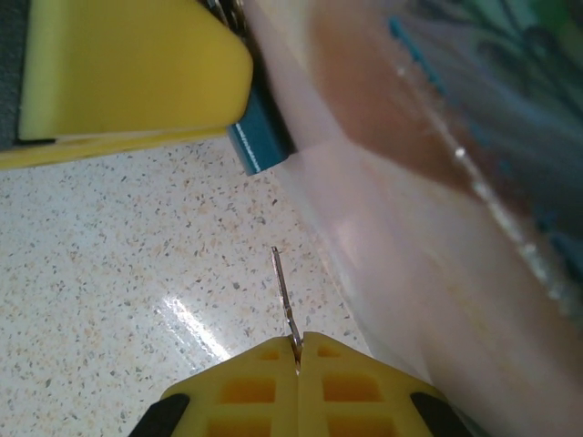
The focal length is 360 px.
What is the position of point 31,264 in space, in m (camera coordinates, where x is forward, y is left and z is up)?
(0.235, 0.174, -0.028)

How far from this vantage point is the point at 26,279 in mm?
234

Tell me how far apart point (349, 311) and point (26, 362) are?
0.206m

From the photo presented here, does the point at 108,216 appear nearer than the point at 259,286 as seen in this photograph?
No

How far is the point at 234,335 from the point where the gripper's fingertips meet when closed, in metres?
0.098

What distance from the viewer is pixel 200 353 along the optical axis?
18.7 cm

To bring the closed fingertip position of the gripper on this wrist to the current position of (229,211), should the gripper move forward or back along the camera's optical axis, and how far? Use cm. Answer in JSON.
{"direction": "forward", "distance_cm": 10.3}

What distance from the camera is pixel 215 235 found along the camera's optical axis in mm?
197

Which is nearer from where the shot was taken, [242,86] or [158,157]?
[242,86]

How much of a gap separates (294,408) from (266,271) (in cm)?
12.5

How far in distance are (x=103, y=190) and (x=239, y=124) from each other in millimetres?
184

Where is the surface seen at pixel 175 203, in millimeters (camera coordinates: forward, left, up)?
(208, 69, 11)

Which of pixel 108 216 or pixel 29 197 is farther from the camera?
pixel 29 197

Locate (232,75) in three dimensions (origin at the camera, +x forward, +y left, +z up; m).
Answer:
(0.071, 0.012, 0.029)

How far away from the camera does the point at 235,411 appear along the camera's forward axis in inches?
2.33

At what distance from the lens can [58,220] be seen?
9.22 inches

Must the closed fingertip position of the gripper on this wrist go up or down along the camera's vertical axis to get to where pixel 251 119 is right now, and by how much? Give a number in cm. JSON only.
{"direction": "up", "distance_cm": 5.8}

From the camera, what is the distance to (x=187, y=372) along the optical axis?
18.7cm

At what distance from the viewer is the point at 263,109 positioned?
0.081m

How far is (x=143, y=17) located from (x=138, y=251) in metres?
0.177

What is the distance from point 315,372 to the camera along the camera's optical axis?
0.071m

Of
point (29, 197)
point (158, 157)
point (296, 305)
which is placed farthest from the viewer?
point (29, 197)

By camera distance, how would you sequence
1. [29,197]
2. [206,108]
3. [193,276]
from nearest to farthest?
[206,108]
[193,276]
[29,197]

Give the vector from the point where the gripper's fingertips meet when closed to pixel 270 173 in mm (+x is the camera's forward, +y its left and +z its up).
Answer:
(99, 14, 61)

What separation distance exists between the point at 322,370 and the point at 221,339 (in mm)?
124

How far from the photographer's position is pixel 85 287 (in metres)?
0.218

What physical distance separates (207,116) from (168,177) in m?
0.155
